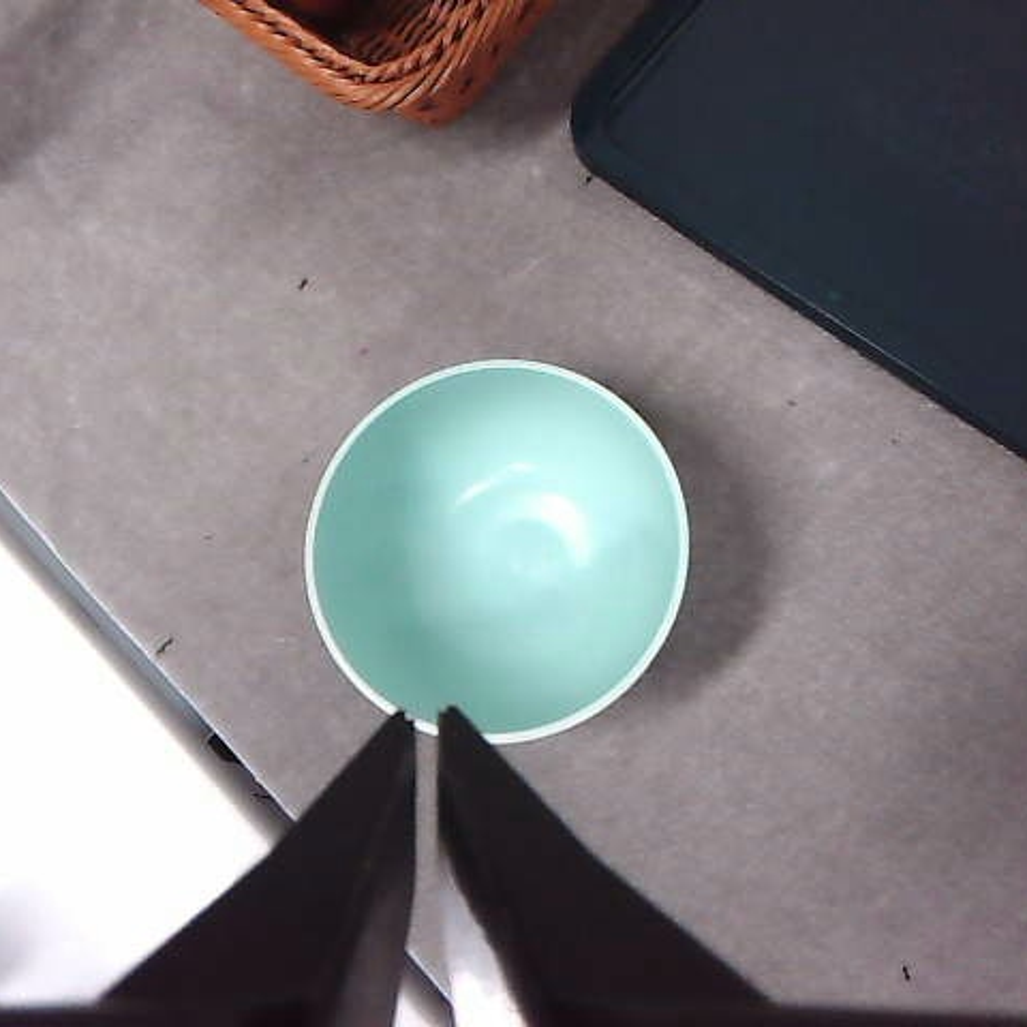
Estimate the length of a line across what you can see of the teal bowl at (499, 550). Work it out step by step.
True size: about 11.6 cm
Opposite edges: (316, 495), (681, 598)
Size in pixels = sqrt((681 - 316)^2 + (598 - 495)^2) = 379 px
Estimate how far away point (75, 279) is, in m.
0.435
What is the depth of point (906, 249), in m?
0.333
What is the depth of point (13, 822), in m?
0.374
